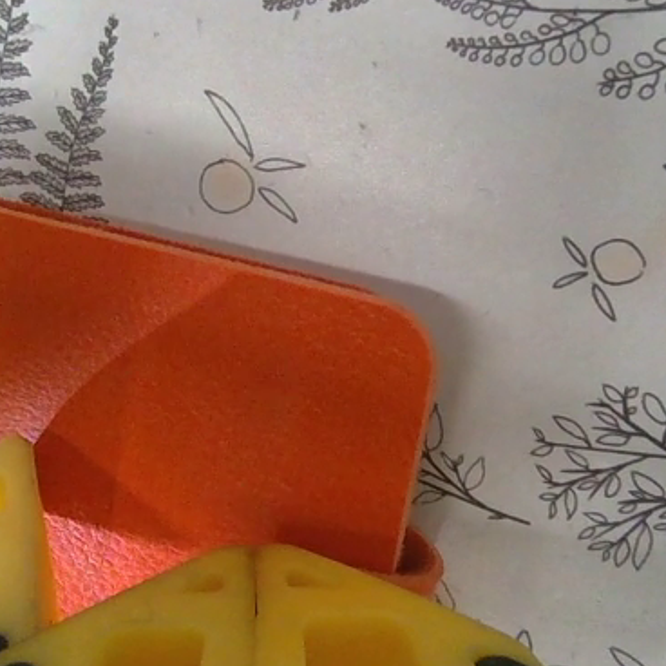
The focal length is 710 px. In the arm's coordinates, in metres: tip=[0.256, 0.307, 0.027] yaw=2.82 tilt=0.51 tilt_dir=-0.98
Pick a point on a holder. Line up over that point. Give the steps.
Holder: pixel (187, 395)
Spot straight below the gripper: (295, 532)
Error right in the image ≈ -0.012 m
Error up in the image ≈ 0.023 m
Image right, in the arm's axes = (cos(yaw), sin(yaw)) = (cos(2.82), sin(2.82)) = (-0.949, 0.316)
Image up, in the arm's axes = (-sin(yaw), cos(yaw)) = (-0.316, -0.949)
Move = error right × image right + error up × image up = -0.012 × (-0.949, 0.316) + 0.023 × (-0.316, -0.949) = (0.004, -0.026) m
Target = tip + move = (0.256, 0.307) + (0.004, -0.026) = (0.260, 0.281) m
Length of the move = √(0.004² + (-0.026)²) = 0.026 m
Lined up before the move (within 0.02 m)? 0.026 ≥ 0.02, so no
